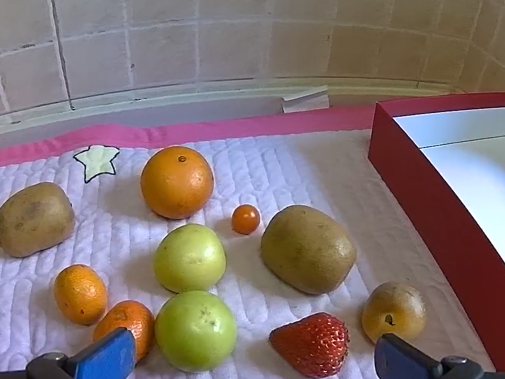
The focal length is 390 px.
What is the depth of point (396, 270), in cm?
29.7
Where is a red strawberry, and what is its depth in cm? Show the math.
Pixel: (314, 345)
Edges: (284, 359), (348, 335)
Apparent size = √((348 - 284)² + (359 - 335)²) = 68 px
Real size ≈ 4.2 cm
Distance from the camera = focal length × real size / apparent size = 390 × 4.2 / 68 = 24.1 cm
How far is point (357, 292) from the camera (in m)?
0.282
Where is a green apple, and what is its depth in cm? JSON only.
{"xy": [195, 330], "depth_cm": 21.1}
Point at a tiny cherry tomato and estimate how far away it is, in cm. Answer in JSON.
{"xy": [246, 219], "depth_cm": 30.5}
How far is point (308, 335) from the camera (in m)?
0.225
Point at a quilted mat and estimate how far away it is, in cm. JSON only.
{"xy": [308, 185], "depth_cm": 35.6}
